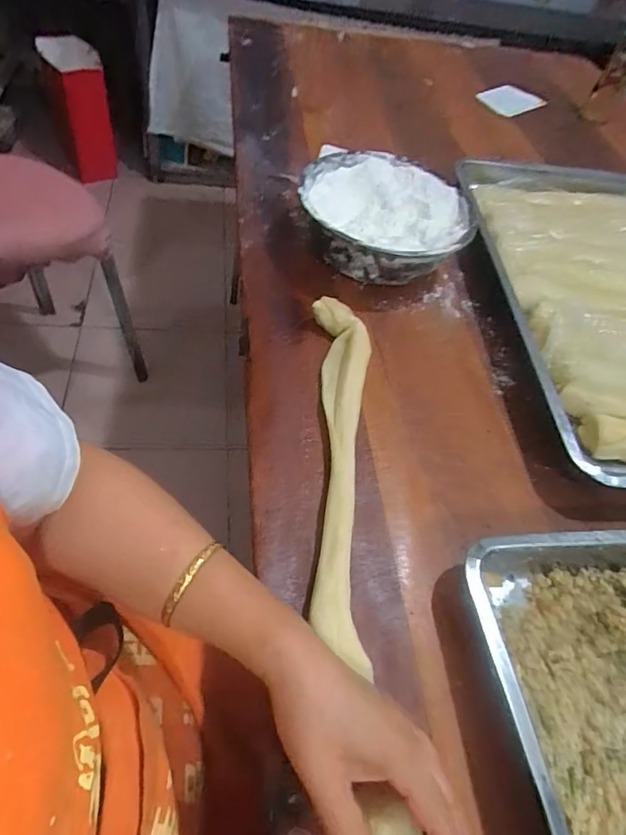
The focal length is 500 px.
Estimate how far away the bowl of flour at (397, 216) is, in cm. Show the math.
Opposite edges: (303, 210), (469, 210)
Real size ≈ 21.8 cm
Size in the image = 469 - 303 = 166 px
Depth = focal length · real size / size in the image = 500 · 21.8 / 166 = 65.7 cm
